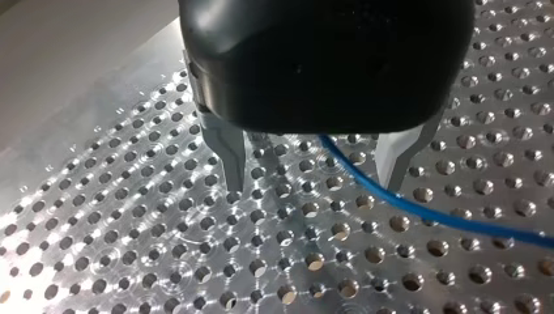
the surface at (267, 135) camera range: 24.3 centimeters
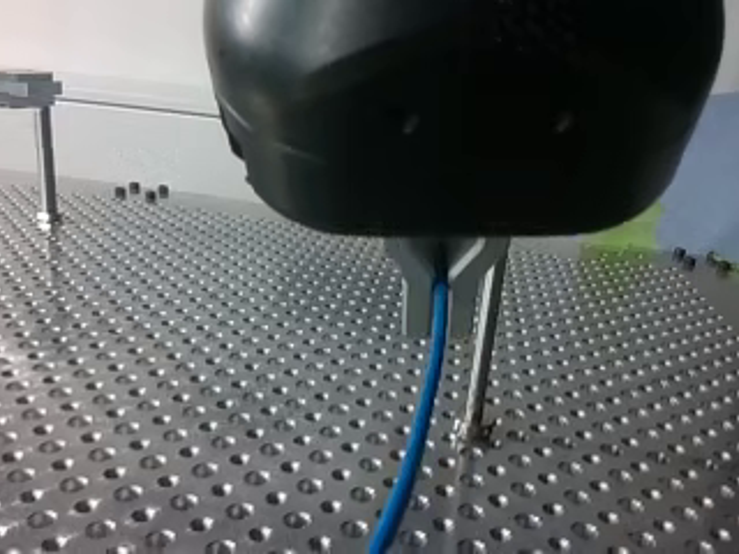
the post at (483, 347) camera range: 29.3 centimeters
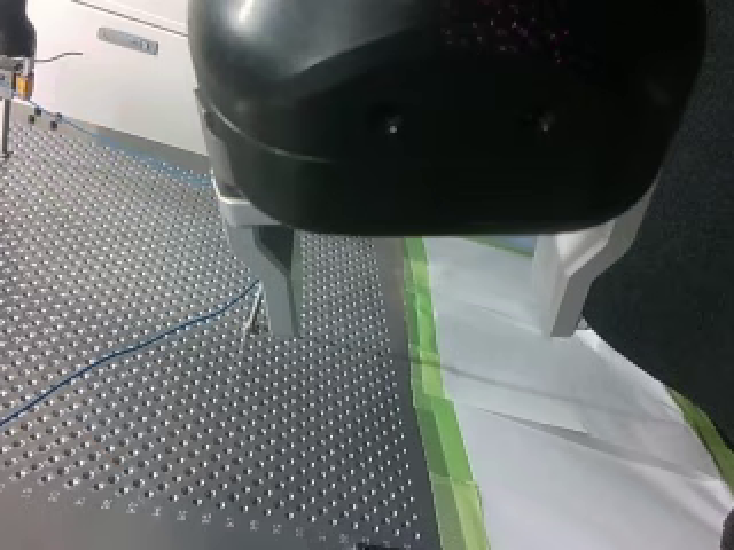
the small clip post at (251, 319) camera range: 78.5 centimeters
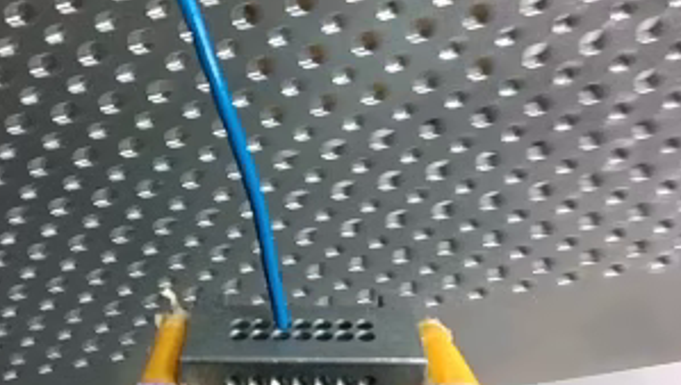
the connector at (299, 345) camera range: 12.2 centimeters
